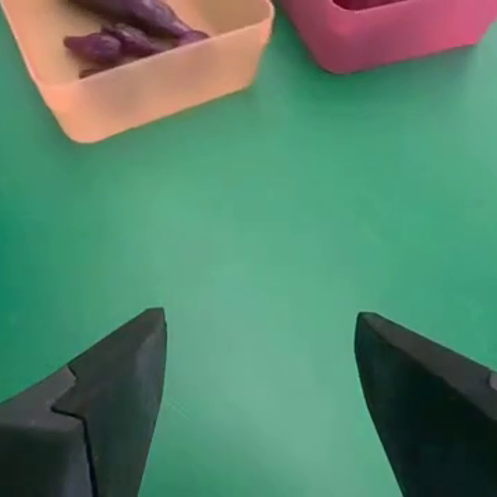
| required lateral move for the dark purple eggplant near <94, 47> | left |
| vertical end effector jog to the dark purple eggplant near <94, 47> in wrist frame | up by 8.5 cm |
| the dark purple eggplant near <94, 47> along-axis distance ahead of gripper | 32.5 cm |
